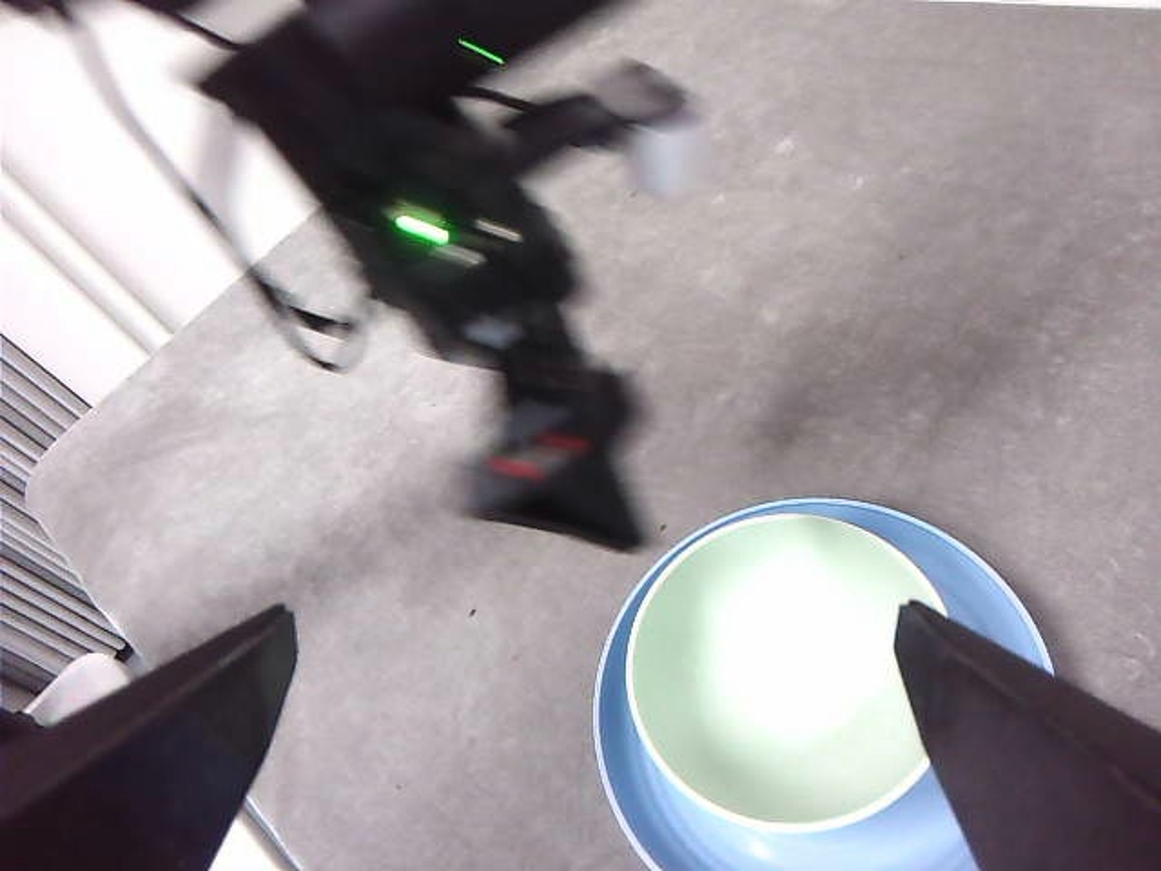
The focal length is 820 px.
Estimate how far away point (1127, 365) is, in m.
0.438
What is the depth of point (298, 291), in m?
0.761
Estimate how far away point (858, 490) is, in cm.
44.5
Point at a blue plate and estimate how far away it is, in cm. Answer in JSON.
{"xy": [913, 835], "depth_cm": 33.7}
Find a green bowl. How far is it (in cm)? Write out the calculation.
Pixel: (768, 697)
Opposite edges: (764, 825), (800, 515)
Apparent size = sqrt((800 - 764)^2 + (825 - 515)^2) = 312 px
Real size ≈ 13.4 cm
Depth = focal length * real size / apparent size = 820 * 13.4 / 312 = 35.2 cm
